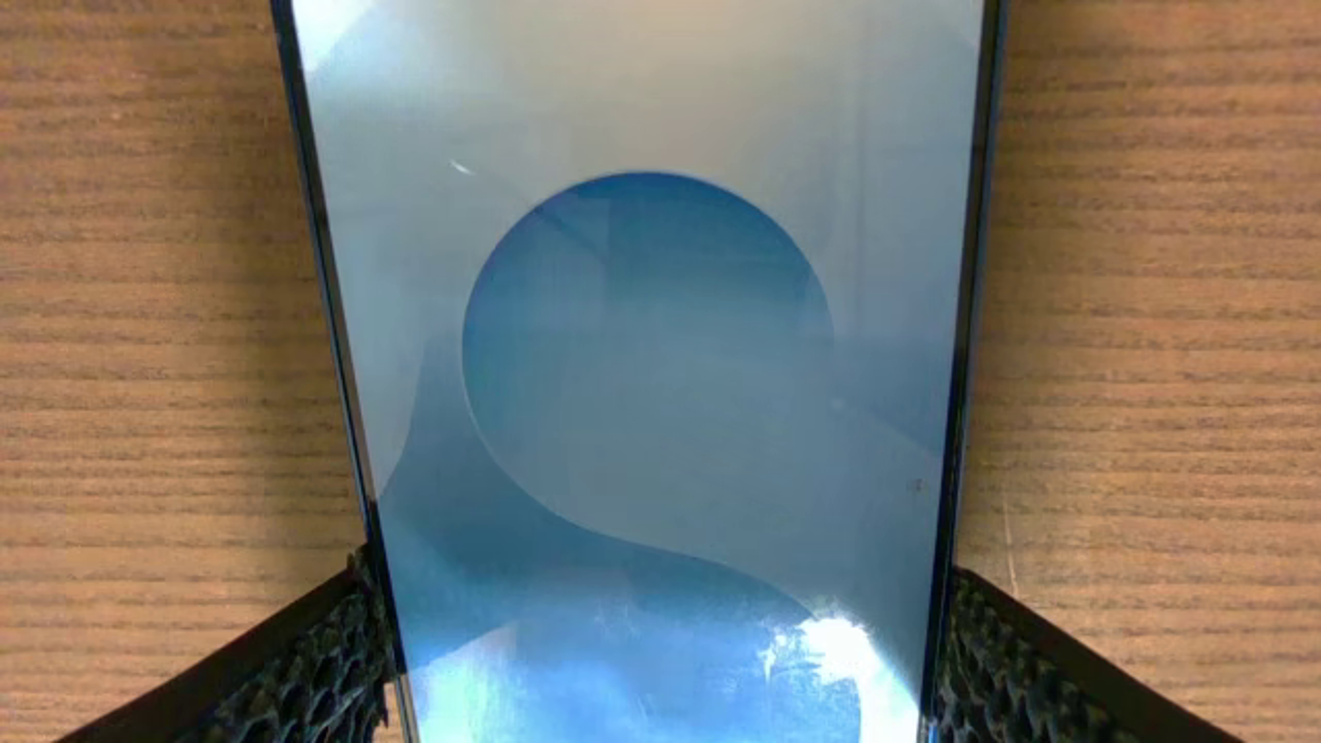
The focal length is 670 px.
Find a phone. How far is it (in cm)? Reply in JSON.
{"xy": [645, 188], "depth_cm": 7.9}
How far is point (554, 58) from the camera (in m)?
0.075
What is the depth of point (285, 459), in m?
0.093
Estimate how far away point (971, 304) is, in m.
0.083
